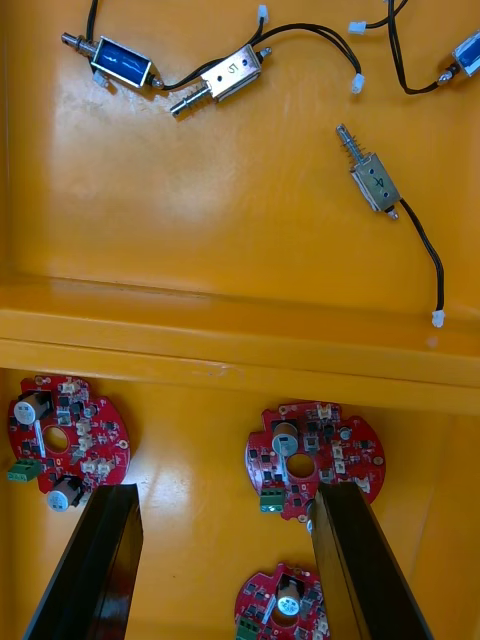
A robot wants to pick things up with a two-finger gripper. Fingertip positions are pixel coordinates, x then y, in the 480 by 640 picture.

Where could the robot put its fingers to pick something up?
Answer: [[197, 59], [230, 120]]

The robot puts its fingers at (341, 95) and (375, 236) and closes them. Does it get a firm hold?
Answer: No

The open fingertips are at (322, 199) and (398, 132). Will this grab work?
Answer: Yes

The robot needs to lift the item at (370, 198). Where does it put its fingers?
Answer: [[334, 185], [389, 148]]

